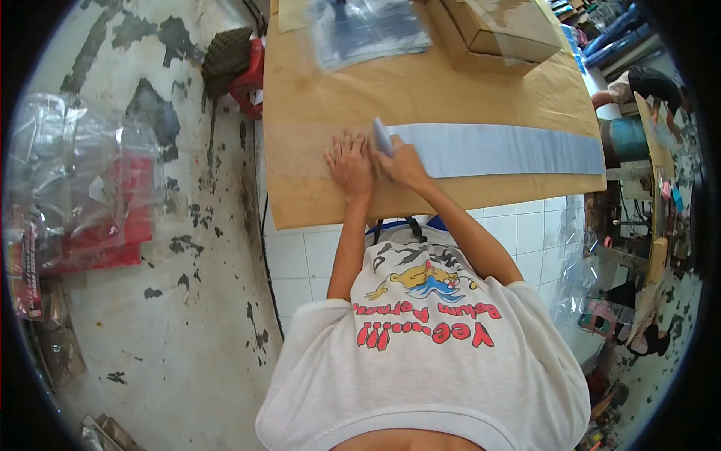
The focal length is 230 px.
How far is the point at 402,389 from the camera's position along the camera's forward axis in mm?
157

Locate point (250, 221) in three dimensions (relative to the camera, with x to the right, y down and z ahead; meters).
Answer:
(-0.632, -0.002, 1.284)

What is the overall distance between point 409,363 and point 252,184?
137.0 centimetres

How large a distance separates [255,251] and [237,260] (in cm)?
22.3

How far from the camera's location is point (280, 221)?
530 millimetres

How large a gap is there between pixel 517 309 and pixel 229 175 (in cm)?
127.9

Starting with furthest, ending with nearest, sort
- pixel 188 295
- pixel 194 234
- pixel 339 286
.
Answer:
1. pixel 194 234
2. pixel 188 295
3. pixel 339 286

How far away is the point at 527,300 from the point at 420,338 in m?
0.182

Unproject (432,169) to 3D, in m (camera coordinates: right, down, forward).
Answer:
(0.171, -0.117, 0.489)

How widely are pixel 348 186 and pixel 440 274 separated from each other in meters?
0.262

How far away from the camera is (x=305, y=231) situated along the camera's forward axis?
55.78 inches

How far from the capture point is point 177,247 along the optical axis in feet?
2.220

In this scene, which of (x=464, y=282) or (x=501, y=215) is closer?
(x=464, y=282)

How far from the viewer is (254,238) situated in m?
1.334

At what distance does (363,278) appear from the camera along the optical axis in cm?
36.4

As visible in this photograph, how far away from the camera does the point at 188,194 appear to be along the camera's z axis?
76.4cm

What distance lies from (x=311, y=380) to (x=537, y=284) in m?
1.858

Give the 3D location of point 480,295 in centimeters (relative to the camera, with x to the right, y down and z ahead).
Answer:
(15.4, 9.1, 24.4)

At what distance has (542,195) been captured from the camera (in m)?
0.492

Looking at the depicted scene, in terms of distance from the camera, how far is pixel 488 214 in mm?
1352

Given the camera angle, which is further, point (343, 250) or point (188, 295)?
point (188, 295)

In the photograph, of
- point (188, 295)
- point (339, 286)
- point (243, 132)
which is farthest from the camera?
point (243, 132)

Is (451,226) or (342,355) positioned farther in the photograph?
(451,226)
